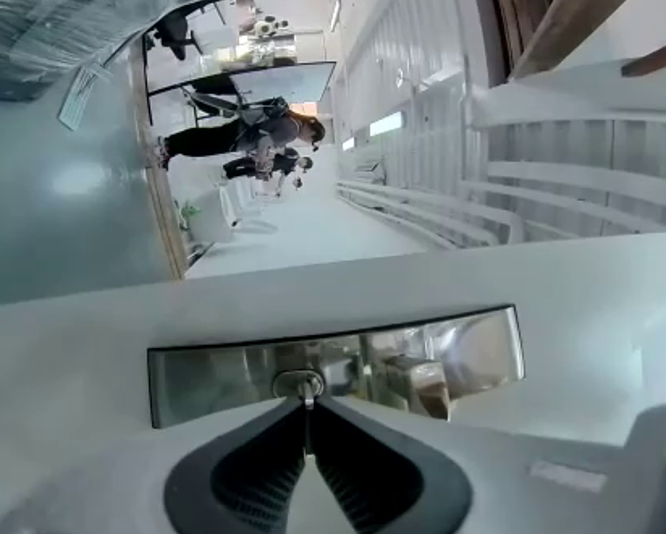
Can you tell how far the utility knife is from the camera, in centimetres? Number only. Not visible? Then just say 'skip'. skip
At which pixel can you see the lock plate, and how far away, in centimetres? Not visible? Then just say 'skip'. (425, 353), 17.7 cm
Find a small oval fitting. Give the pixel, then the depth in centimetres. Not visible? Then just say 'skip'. (298, 385), 15.6 cm
